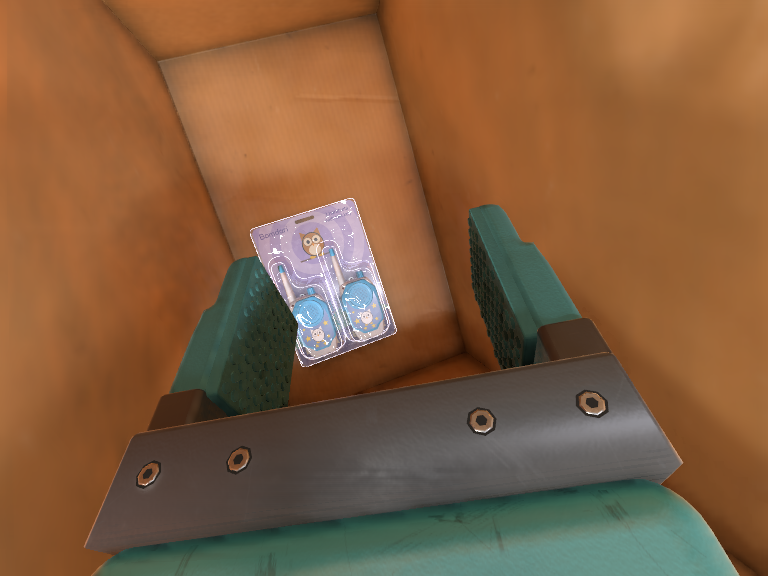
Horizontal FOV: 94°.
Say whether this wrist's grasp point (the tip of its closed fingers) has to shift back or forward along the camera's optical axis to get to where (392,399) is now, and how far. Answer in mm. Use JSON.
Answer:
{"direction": "back", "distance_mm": 65}

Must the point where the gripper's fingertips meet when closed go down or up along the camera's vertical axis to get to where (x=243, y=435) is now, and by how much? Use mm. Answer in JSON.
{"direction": "down", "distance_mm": 33}

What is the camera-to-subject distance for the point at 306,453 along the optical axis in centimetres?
6.2

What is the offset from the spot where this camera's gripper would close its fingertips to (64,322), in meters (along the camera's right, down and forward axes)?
(-0.134, 0.020, 0.025)

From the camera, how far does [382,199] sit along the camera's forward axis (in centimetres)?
52.6

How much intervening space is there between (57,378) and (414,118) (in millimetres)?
459

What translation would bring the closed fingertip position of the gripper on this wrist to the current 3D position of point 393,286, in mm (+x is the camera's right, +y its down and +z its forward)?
(19, 3, 418)

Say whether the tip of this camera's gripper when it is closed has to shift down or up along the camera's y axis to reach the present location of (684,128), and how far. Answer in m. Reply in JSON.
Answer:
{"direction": "up", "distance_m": 0.068}

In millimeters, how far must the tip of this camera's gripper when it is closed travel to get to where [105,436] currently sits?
140

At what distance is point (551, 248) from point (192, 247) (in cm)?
32.6

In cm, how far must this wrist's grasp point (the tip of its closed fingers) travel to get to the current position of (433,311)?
44.7

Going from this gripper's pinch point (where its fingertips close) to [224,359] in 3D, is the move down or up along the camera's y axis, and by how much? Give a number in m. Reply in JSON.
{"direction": "down", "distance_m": 0.024}

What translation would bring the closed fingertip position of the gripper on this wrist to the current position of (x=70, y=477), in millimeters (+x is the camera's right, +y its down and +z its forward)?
(-112, 76, 2)

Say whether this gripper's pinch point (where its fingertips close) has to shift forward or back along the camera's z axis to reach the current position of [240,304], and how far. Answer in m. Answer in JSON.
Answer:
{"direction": "back", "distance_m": 0.026}

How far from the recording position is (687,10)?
151 millimetres

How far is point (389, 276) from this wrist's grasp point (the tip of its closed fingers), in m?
0.41

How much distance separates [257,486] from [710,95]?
217 mm

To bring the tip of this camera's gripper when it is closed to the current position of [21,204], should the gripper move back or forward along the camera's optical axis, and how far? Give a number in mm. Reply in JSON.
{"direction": "forward", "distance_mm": 23}

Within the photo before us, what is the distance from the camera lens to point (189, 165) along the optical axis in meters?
0.44

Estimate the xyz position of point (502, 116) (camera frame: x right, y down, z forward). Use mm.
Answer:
(97, -141, 295)
